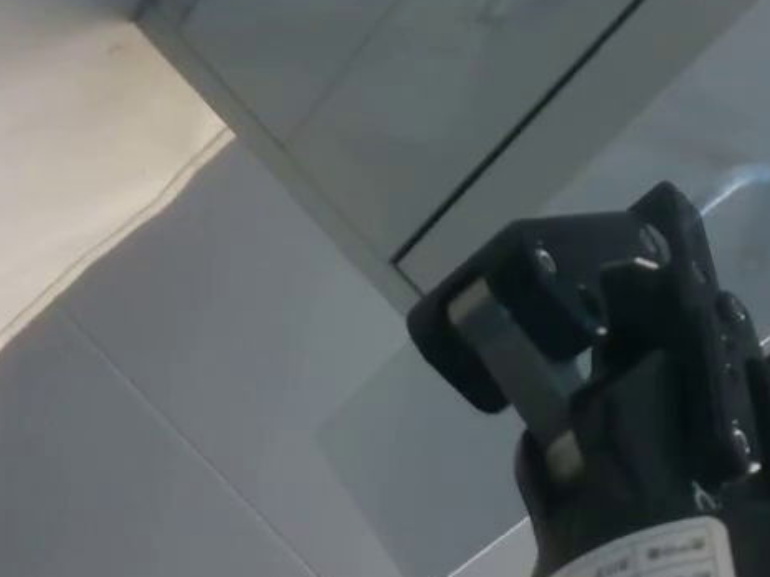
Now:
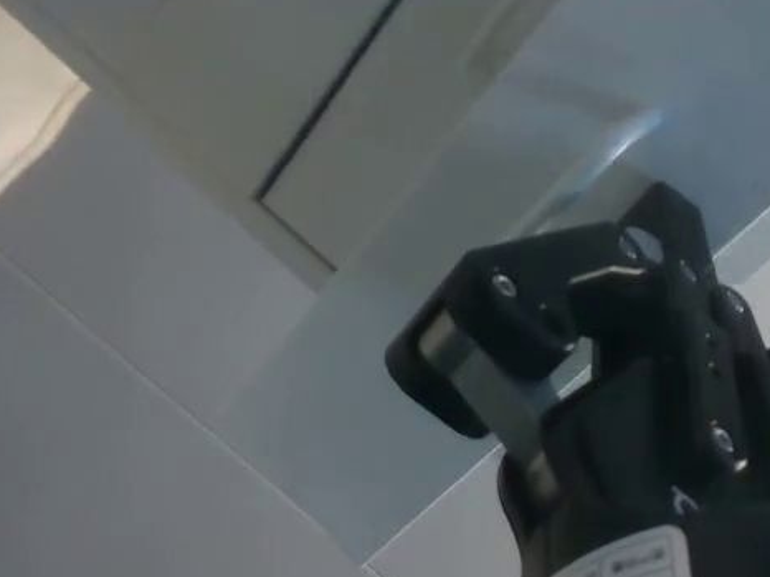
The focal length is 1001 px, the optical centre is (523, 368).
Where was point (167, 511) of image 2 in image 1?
[191, 573]
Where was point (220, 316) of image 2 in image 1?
[267, 385]
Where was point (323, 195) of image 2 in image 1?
[452, 261]
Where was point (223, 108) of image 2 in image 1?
[373, 177]
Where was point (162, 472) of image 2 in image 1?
[192, 533]
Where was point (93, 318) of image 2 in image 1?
[144, 377]
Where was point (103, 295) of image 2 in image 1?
[156, 355]
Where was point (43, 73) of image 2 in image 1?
[178, 138]
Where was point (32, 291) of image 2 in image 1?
[88, 347]
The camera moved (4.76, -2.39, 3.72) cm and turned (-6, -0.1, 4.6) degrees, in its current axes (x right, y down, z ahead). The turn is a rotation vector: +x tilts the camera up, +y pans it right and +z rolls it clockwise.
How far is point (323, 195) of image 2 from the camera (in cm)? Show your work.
In image 1: (452, 261)
Lens distortion: small
With the camera's turn undone = (452, 261) rotated by (6, 0.1, -4.6) degrees = (440, 160)
Parallax in x = 440 - 323 = 117 px
Pixels from centre = 440 - 523 = -83 px
Depth = (focal length * move right - pixels from centre * move ahead) / parallax = (1001 * 4.76 - (-83) * 3.72) / 117 = (4764.76 - (-308.76)) / 117 = 5073.52 / 117 = 43.4 cm
